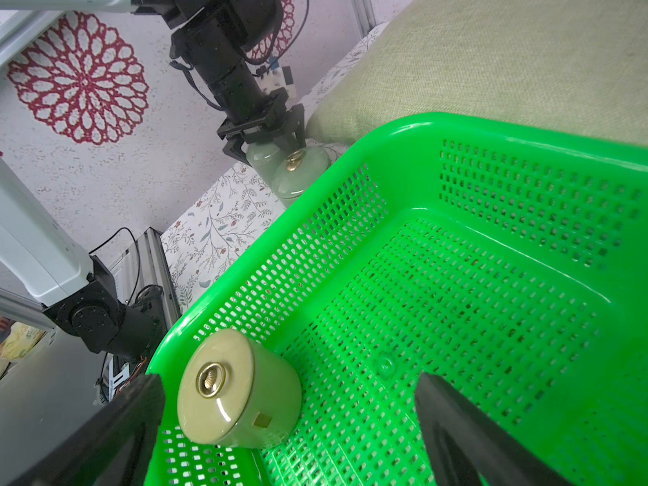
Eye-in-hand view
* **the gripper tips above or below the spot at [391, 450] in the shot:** Above.
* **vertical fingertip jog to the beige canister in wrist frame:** Down: 102 millimeters.
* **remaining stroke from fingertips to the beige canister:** 70 millimeters.
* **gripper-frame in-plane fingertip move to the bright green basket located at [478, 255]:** Right: 181 millimeters, down: 46 millimeters.
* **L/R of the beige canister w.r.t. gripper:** Left.
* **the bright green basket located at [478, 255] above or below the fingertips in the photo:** Above.
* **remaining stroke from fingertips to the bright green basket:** 167 millimeters.
